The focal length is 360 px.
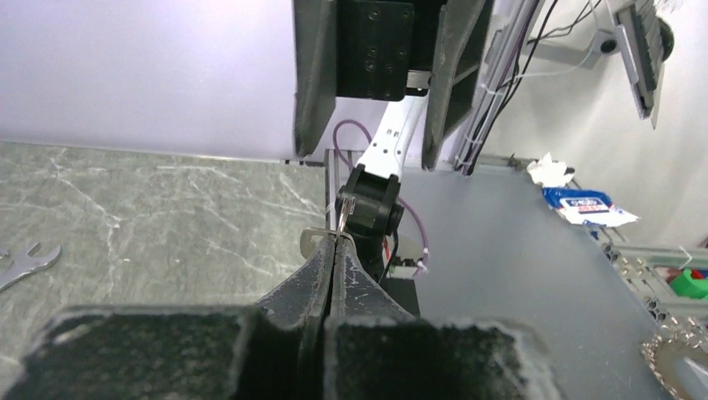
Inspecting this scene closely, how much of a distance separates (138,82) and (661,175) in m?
1.456

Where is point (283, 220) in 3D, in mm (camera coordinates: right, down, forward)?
(-115, 30, 599)

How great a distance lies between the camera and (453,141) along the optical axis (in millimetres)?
782

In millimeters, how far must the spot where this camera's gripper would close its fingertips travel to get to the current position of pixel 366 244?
343

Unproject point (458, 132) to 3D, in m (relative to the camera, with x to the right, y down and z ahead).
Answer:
(0.226, -0.149, 0.770)

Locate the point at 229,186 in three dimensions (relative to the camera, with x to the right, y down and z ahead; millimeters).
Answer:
(-222, -29, 645)

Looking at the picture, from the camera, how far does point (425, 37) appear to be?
185 millimetres

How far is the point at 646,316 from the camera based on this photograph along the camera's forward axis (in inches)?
21.77

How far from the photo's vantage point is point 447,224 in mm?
646

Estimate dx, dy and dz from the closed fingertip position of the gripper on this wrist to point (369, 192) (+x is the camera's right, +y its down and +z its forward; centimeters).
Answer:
(2.6, -2.9, 30.3)

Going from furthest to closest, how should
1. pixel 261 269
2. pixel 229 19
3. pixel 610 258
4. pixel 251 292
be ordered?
1. pixel 610 258
2. pixel 229 19
3. pixel 261 269
4. pixel 251 292

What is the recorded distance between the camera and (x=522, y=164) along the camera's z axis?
842 mm

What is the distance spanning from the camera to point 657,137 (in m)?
1.035

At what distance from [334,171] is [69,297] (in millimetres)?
458

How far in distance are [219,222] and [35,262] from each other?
0.234 m

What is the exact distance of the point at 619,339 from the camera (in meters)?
0.512

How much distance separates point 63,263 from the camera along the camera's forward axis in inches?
18.80

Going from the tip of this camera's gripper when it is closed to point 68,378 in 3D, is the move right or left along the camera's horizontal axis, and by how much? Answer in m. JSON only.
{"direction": "left", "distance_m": 0.018}

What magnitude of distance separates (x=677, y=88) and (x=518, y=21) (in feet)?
2.149

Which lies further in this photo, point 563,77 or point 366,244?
point 563,77

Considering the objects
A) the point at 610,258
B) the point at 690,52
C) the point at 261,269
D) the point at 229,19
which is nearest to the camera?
the point at 261,269

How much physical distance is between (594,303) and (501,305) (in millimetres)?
162

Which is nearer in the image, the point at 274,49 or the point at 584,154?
the point at 274,49

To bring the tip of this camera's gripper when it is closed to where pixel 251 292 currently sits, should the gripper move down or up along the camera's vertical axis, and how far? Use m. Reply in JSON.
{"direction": "down", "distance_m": 0.104}

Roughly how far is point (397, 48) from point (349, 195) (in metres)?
0.281

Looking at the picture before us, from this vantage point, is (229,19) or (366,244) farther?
(229,19)

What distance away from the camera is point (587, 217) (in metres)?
0.708
